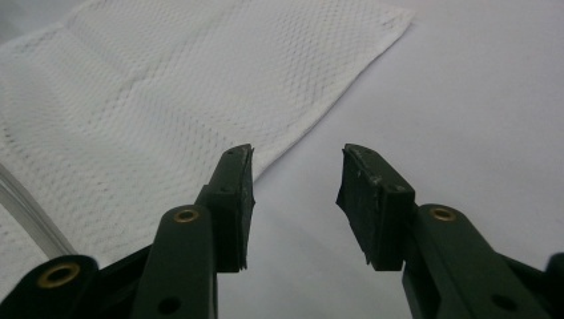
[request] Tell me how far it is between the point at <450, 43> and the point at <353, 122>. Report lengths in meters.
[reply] 0.108 meters
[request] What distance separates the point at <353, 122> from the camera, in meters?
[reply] 0.190 meters
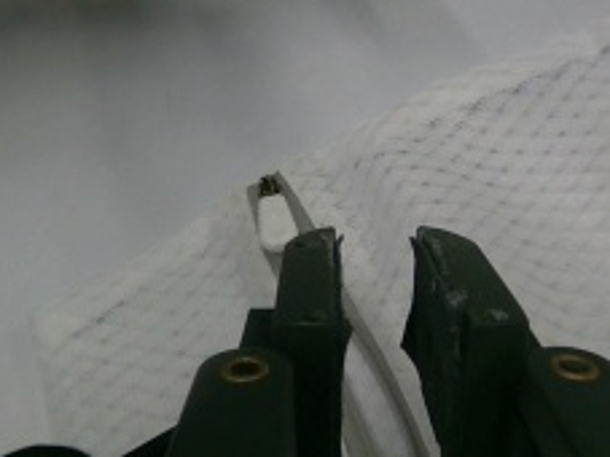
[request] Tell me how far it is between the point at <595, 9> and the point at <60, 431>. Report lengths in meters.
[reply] 0.210 meters
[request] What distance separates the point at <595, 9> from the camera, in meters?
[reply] 0.188 meters
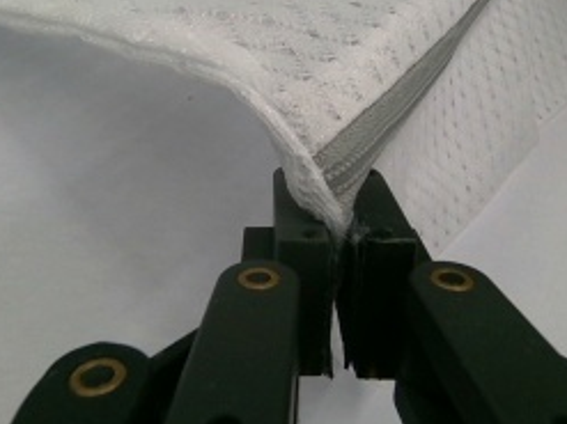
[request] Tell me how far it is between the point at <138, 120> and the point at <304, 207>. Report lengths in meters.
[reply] 0.070 meters
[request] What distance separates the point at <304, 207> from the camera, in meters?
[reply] 0.092 meters
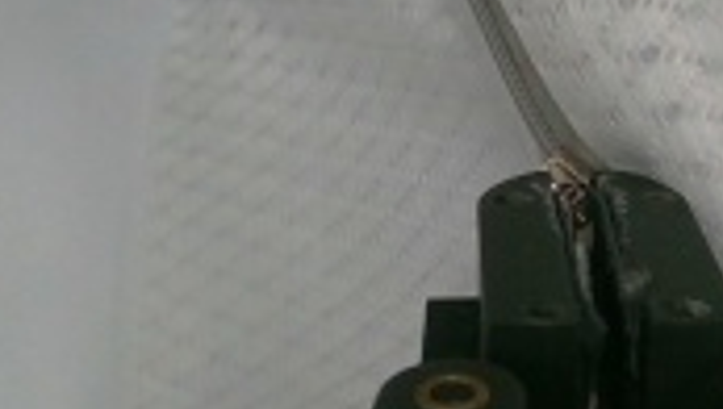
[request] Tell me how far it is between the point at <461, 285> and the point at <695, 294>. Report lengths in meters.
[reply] 0.057 meters
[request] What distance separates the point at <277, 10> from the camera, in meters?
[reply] 0.174 meters
